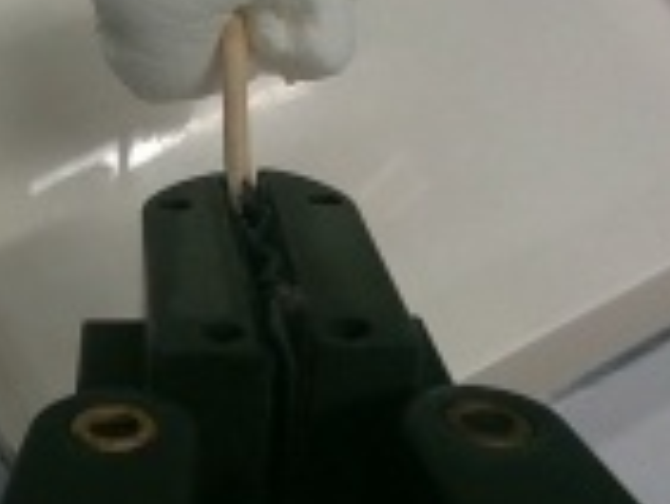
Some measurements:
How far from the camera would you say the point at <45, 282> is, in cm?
Estimated at 13.5 centimeters.
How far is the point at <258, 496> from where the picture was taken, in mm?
Its depth is about 79 millimeters.
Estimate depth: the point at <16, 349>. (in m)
Its depth is about 0.130 meters.
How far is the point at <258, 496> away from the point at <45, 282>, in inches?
Straight line: 2.6 inches.
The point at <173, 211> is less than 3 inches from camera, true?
No
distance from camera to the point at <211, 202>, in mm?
Somewhere near 104 millimeters.
